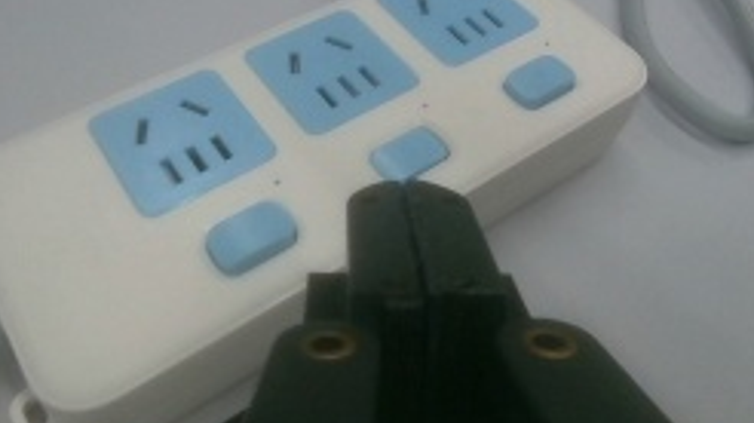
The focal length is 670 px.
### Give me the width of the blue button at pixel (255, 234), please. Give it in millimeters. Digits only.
12

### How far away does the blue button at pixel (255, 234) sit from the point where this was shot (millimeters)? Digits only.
140

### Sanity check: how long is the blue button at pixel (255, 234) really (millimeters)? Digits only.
18

